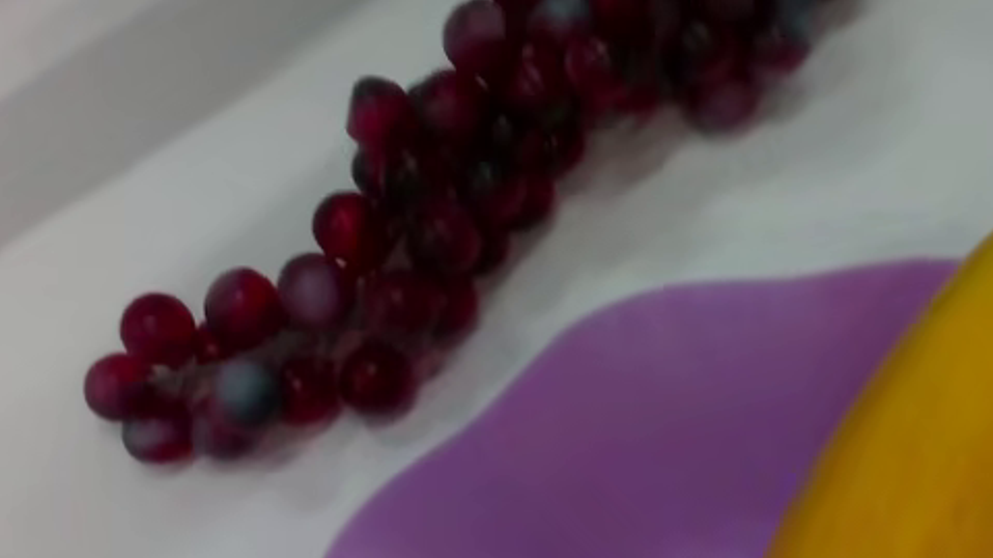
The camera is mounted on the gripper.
Question: The grape at pixel (154, 322): how wide, in cm?
Answer: Approximately 2.0 cm

Question: Tell me the distance from the viewpoint to the grape at pixel (154, 322). Answer in cm.
Answer: Approximately 36.1 cm

